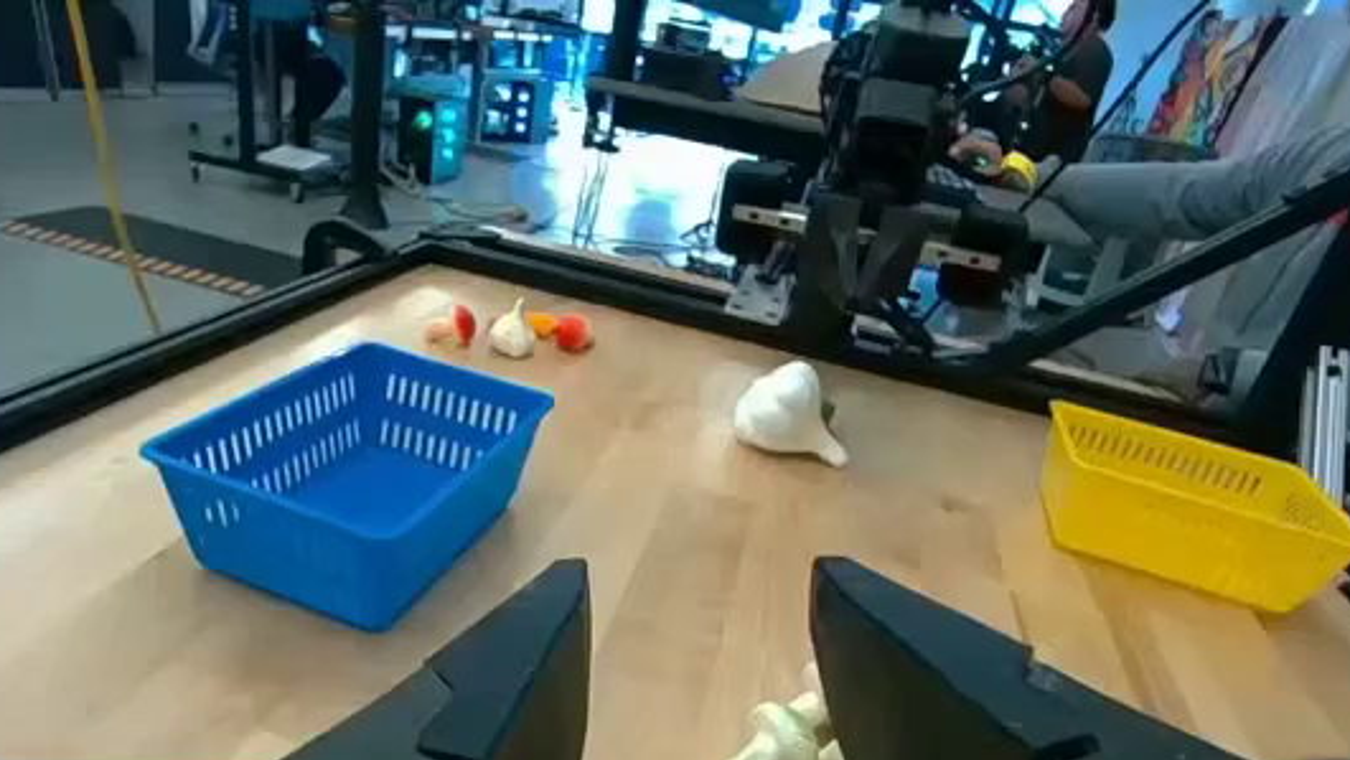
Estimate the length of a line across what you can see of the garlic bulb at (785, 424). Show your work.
Physical size ≈ 5.3 cm
Opposite edges: (741, 441), (822, 411)
Size in the image = √((822 − 741)² + (441 − 411)²) = 86 px
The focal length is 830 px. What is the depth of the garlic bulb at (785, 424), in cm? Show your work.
Distance from the camera = focal length × physical size ÷ size in the image = 830 × 5.3 ÷ 86 = 51.2 cm
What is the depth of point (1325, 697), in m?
0.392
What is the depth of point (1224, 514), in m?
0.436
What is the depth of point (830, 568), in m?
0.102
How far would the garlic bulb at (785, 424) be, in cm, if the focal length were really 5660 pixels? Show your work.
Distance from the camera = focal length × physical size ÷ size in the image = 5660 × 5.3 ÷ 86 = 348.8 cm
